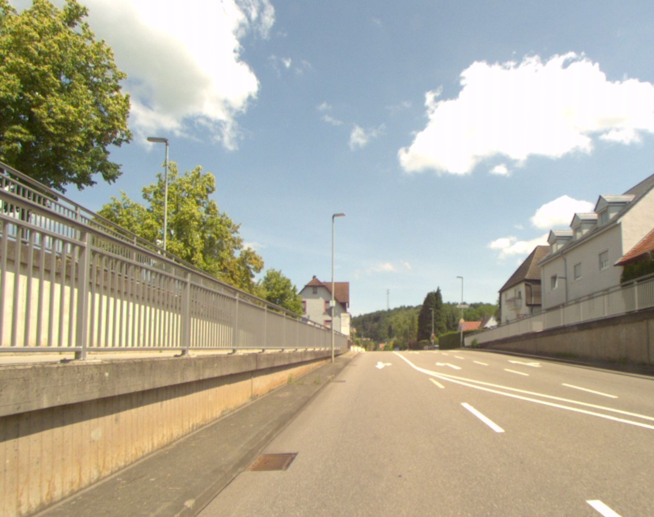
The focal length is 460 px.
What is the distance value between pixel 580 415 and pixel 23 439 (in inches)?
337

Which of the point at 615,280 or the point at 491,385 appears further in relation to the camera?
the point at 615,280

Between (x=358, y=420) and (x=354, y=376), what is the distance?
32.4 feet

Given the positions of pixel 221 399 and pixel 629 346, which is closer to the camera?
pixel 221 399

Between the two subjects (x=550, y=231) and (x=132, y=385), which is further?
(x=550, y=231)

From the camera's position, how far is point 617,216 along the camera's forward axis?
1208 inches

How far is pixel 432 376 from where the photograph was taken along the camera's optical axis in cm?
1741

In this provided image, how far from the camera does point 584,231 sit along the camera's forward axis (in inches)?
1383

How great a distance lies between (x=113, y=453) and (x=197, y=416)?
2243 millimetres

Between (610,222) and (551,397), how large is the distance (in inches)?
1005

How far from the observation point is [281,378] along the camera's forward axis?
42.5ft

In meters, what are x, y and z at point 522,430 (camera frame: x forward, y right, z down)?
(7.09, 3.28, 2.85)

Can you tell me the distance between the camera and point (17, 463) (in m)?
3.58

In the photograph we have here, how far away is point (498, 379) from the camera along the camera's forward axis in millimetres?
15049

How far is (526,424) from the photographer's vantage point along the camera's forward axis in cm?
756

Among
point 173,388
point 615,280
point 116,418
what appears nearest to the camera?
point 116,418

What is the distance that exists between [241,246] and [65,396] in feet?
110

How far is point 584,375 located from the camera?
604 inches

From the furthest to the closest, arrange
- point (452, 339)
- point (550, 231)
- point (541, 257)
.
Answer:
point (452, 339), point (541, 257), point (550, 231)

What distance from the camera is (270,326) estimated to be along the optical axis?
12346 mm

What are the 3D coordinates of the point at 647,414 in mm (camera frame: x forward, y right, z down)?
(7948, 6160, 2942)

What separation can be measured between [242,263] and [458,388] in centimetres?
2690

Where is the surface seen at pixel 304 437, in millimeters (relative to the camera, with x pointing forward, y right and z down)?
(7525, -368, 3013)
